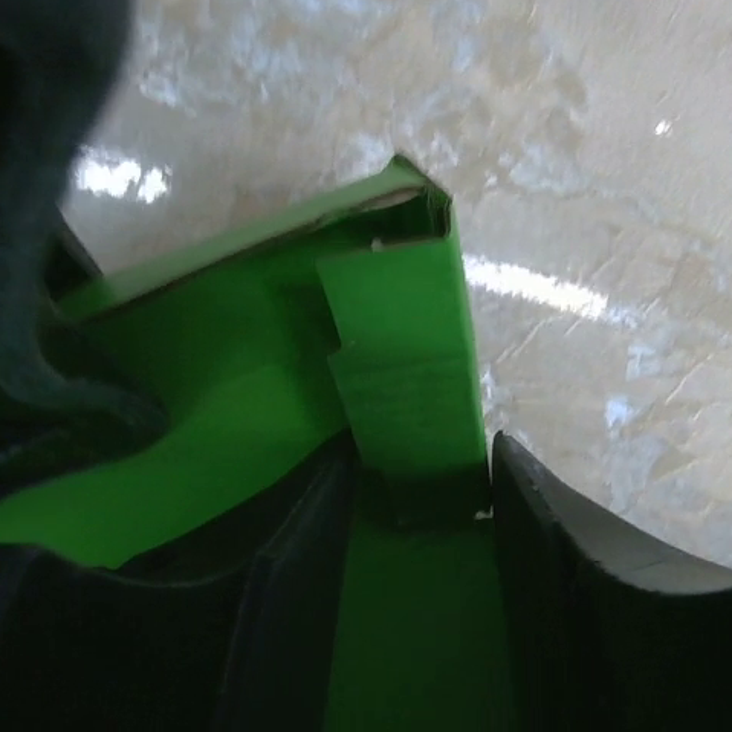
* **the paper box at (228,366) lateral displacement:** left: 4 centimetres
